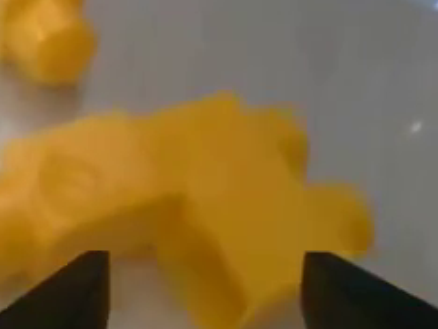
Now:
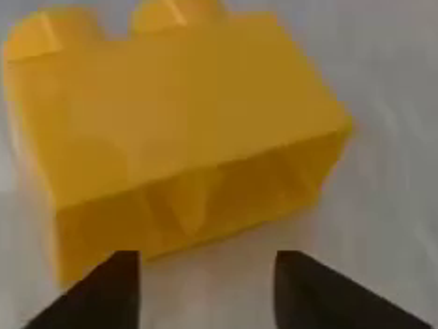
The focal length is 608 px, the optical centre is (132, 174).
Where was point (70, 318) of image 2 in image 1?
on the gripper
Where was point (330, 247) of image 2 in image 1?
out of view
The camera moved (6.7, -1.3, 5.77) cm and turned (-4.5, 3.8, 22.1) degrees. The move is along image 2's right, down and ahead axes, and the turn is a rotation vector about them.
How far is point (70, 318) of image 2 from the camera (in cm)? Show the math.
Match in image 1: it moves with the camera, so can't triangulate
Depth by eye ≈ 7.6 cm
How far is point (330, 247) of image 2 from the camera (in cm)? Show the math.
Match in image 1: out of view, so can't triangulate
Depth by eye ≈ 14.2 cm
